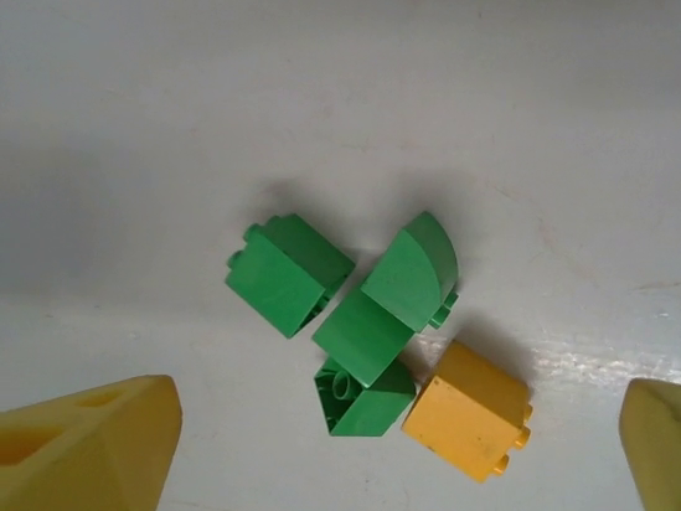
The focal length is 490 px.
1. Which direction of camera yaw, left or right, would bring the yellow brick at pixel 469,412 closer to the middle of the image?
Right.
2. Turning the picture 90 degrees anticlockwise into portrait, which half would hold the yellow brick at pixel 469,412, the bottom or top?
Top.
